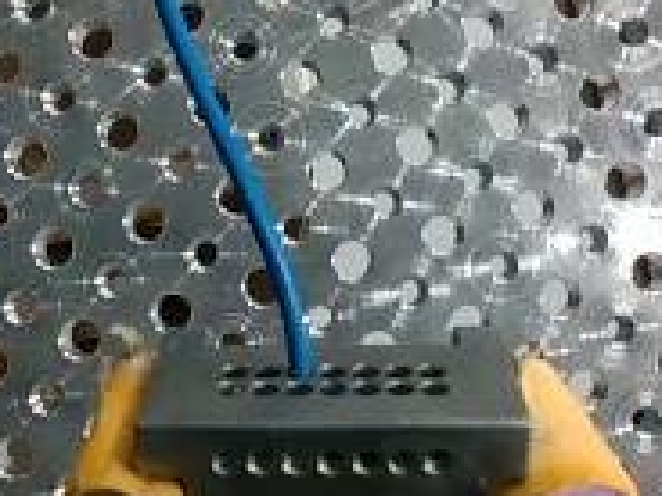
Q: distance between the dark connector seen at (339, 411) and the surface at (606, 411)? Reply in plain English.
Answer: 140 millimeters or so.
I want to know how far the dark connector seen at (339, 411) is from the camera. Reply in plain English.
Answer: Roughly 106 millimeters from the viewpoint.
More than 520 millimeters between the camera and the surface at (606, 411)? Answer yes or no.
Answer: no
Does the surface at (253, 433) lie farther from the camera than the surface at (142, 177)? Answer yes or no.
Answer: no
Estimate how far from the lens the surface at (221, 332) is. Reply in plain English.
Answer: I'd estimate 228 millimeters.
